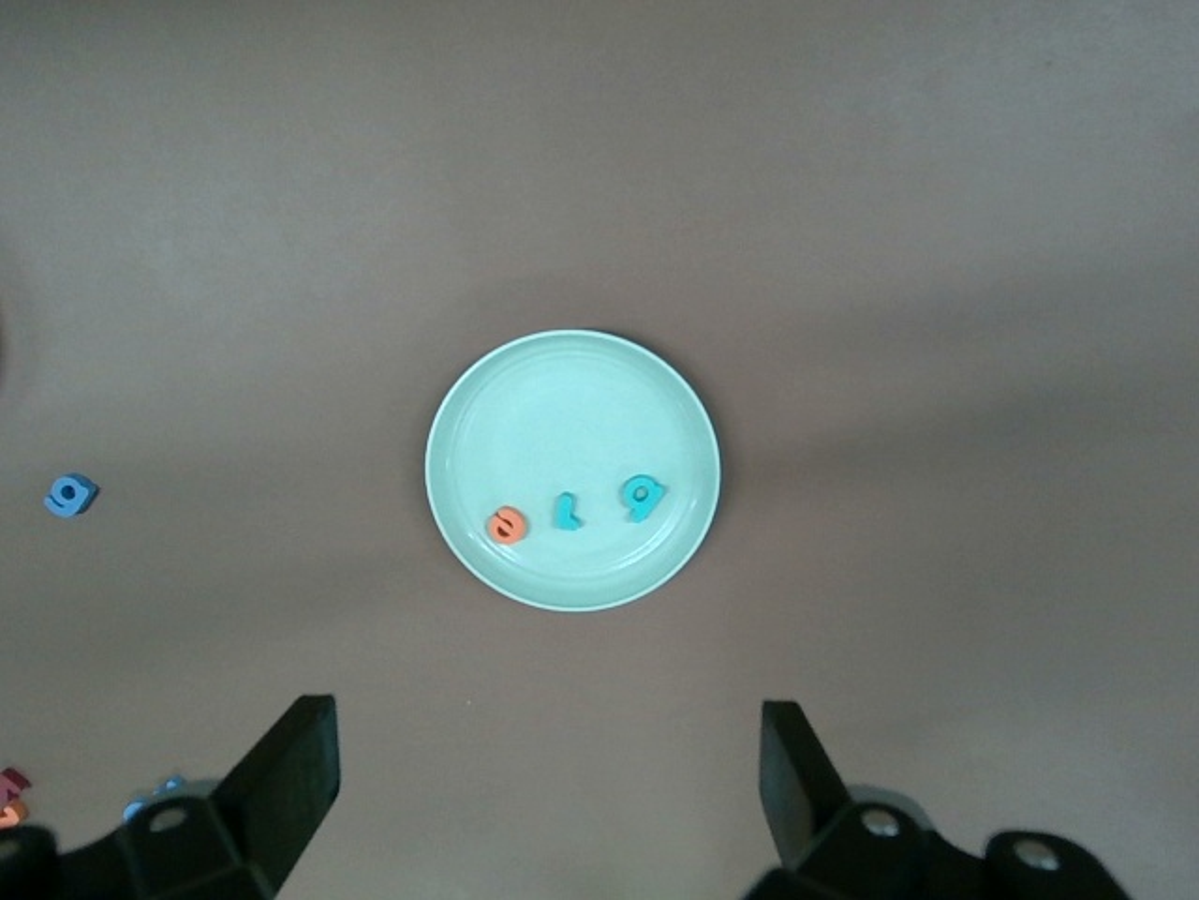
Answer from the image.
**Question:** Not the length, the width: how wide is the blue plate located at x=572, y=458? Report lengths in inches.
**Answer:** 7.8 inches

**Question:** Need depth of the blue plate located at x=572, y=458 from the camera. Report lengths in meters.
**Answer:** 0.508 meters

